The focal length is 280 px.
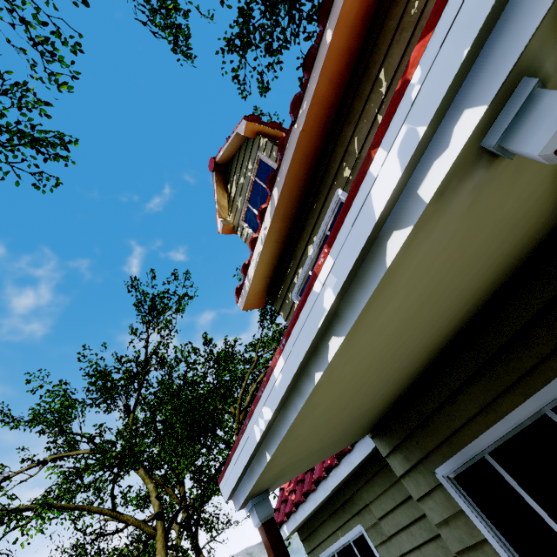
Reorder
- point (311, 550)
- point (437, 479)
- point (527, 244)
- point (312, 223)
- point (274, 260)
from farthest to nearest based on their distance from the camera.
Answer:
point (311, 550), point (274, 260), point (312, 223), point (437, 479), point (527, 244)

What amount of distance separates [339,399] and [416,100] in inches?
72.2

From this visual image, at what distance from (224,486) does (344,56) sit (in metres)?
5.00

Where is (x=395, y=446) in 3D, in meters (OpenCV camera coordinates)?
(1.44, 2.07, 3.42)

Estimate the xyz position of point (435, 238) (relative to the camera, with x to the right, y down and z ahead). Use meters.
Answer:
(0.70, -0.18, 1.23)

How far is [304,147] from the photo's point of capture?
3.97m

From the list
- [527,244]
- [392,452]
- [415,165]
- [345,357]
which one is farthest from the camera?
[392,452]

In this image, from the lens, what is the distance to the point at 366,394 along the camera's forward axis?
233 centimetres

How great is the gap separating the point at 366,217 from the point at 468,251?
30.0 inches

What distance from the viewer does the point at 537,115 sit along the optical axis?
854mm

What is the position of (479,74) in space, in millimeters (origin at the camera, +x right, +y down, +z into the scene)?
(635, -643, 878)

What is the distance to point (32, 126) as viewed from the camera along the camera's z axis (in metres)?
8.38

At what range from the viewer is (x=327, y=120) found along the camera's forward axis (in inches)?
153

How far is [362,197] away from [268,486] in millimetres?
2728

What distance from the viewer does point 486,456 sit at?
2646mm

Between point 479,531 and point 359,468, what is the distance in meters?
2.57

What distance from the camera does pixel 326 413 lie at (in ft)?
6.81

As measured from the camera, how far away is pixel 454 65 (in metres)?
0.88

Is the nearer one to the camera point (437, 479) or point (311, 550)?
point (437, 479)

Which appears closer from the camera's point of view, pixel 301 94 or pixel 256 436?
pixel 256 436

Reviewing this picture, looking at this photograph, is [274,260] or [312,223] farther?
[274,260]

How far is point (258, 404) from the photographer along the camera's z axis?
2.01 metres

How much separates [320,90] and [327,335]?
3.45 m
